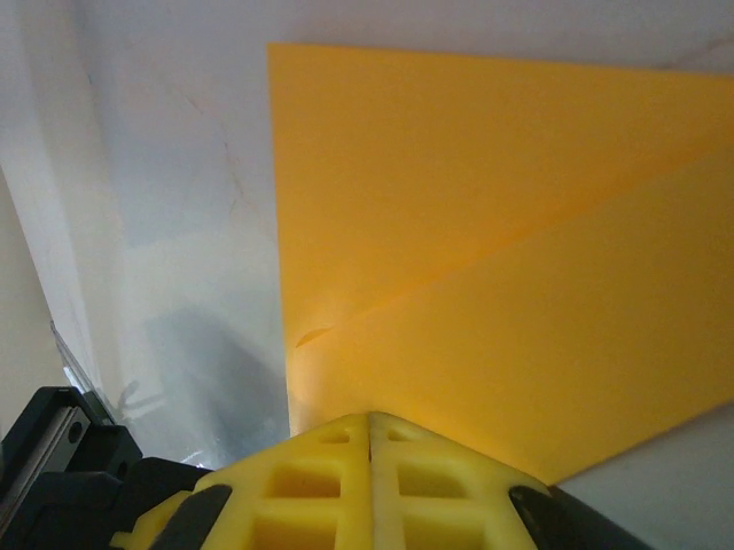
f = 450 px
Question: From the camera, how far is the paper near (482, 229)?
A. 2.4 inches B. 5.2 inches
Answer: A.

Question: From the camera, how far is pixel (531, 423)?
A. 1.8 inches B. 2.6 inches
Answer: B.

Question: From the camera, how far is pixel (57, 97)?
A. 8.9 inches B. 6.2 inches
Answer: A.

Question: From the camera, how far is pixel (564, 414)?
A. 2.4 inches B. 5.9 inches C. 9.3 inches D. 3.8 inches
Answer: A.

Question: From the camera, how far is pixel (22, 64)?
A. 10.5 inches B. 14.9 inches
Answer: A.

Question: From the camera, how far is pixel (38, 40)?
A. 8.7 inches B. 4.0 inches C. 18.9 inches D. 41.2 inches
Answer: A.

